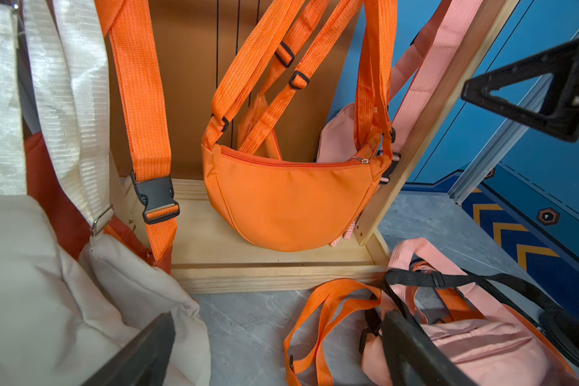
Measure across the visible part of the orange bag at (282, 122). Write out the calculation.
Actual size ≈ 24.7 cm
Edges: (210, 120), (390, 126)
Apparent size = √((390 - 210)² + (126 - 120)²) = 180 px
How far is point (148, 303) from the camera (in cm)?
27.7
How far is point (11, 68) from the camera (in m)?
0.174
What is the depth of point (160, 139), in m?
0.259
